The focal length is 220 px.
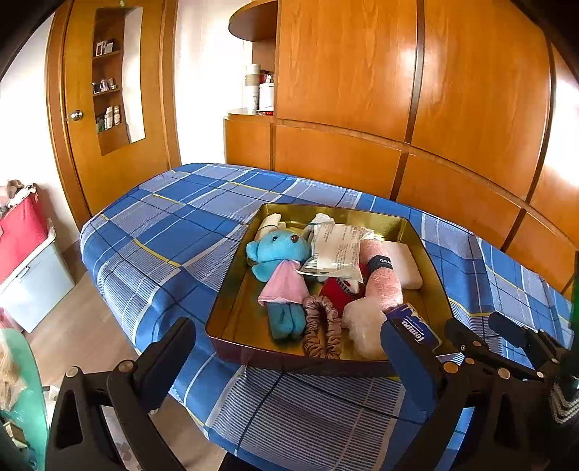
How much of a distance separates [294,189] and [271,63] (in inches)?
32.30

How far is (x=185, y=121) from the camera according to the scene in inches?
53.25

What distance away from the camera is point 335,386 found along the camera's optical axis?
193 mm

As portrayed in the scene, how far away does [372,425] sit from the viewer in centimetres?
15.7

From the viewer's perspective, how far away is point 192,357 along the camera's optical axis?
21.1 centimetres

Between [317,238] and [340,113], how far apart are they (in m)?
0.387

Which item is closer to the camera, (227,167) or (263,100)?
(227,167)

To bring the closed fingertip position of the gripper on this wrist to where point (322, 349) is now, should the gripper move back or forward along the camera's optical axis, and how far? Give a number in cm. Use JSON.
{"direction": "forward", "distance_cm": 8.2}

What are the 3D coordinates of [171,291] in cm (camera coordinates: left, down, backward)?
(15.9, 5.3, -27.1)

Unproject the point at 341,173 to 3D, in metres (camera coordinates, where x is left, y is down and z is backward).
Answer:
(-0.144, -0.216, -0.568)

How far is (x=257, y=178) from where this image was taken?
0.594 metres

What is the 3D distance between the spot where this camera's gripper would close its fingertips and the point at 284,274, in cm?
13.0

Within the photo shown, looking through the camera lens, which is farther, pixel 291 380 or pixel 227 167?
pixel 227 167

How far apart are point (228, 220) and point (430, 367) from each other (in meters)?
0.415

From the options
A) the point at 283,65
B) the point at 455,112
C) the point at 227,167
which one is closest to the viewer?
the point at 455,112

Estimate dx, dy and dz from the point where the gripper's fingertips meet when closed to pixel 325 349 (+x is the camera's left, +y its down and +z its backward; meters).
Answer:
(-0.039, 0.066, -0.085)

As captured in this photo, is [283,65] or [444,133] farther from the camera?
[283,65]

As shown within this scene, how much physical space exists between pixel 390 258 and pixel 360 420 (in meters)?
0.237

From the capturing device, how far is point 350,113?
45.8cm

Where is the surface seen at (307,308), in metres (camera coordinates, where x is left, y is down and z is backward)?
(-0.022, 0.062, -0.246)

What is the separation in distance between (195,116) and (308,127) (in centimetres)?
122.4

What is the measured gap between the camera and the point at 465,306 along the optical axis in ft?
0.886

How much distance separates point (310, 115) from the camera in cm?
51.0

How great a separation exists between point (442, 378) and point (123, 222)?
1.912 ft

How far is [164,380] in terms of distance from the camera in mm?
69

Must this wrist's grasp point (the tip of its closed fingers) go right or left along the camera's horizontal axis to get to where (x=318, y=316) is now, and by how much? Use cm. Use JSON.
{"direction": "right", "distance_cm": 3.4}

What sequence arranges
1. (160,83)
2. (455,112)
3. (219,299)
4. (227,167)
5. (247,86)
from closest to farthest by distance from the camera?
(219,299) < (455,112) < (227,167) < (247,86) < (160,83)
